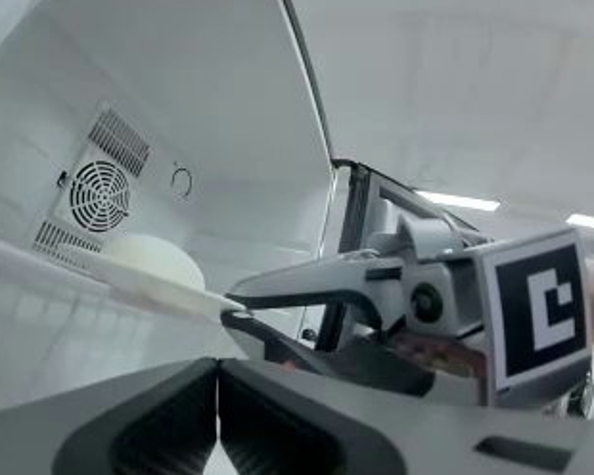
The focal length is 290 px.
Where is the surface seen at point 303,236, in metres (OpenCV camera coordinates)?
(0.009, -0.001, 0.385)

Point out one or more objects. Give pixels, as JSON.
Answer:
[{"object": "plate", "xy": [138, 265]}]

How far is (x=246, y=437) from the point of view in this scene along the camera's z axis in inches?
3.59

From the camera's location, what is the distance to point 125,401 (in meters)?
0.066

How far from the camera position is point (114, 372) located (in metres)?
0.313

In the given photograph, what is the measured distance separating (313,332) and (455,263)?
0.253 meters

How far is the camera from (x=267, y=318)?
352mm

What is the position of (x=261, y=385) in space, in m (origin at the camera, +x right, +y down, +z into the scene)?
(-0.009, 0.048, 0.088)

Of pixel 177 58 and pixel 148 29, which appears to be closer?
pixel 148 29

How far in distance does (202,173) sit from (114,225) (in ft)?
0.591

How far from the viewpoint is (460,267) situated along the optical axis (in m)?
0.119

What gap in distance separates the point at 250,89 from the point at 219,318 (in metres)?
0.224

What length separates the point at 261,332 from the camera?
16.6 cm

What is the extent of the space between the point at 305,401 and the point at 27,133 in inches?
11.49

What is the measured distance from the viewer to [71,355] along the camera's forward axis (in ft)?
0.822

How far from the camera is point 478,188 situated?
12.356ft

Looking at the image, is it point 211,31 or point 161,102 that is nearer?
point 211,31

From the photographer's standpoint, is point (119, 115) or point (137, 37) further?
point (119, 115)
